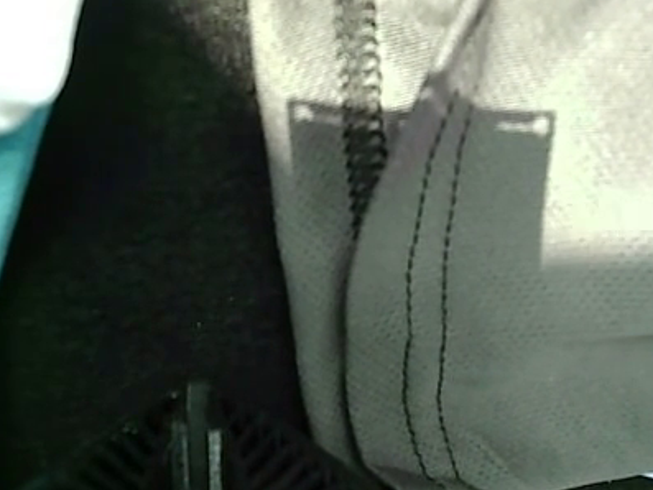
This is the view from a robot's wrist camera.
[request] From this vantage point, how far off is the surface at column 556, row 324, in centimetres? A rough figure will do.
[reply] 13 centimetres
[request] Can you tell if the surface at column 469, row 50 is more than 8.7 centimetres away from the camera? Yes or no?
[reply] yes
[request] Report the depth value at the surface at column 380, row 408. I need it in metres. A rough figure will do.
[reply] 0.13 metres
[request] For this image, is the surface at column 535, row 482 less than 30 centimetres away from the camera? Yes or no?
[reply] yes
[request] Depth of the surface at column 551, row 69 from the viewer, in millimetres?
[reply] 118 millimetres
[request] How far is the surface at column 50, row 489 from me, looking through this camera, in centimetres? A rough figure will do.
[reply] 9 centimetres
